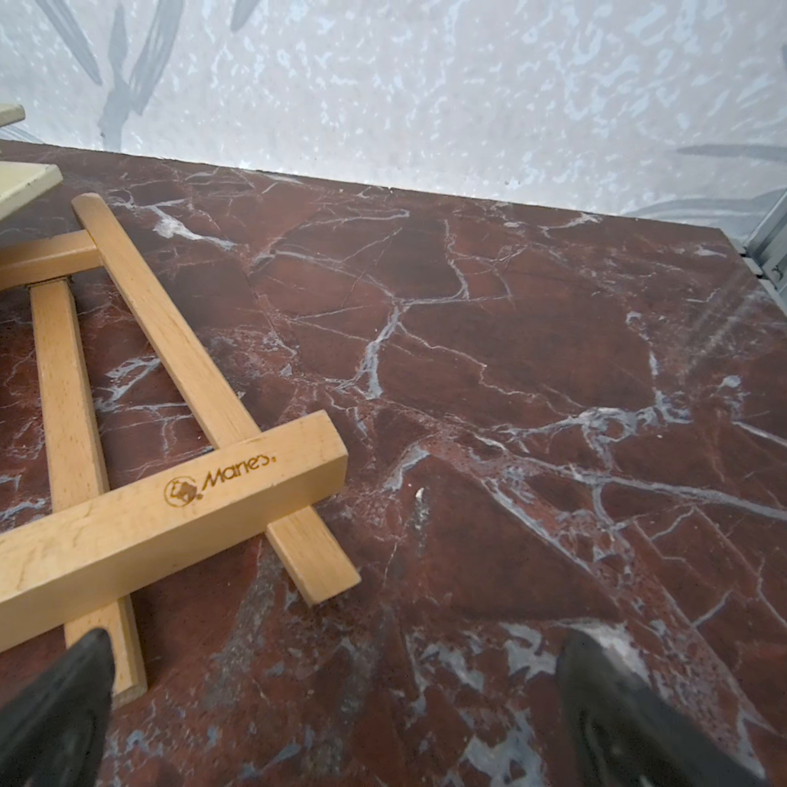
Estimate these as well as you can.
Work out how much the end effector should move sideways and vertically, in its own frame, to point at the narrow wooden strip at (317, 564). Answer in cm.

In the gripper's frame, pointing the fingers straight at the narrow wooden strip at (317, 564) calls for a shift of 0.6 centimeters left and 3.7 centimeters down.

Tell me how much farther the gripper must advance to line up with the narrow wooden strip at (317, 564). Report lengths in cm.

Close to 5.8 centimeters.

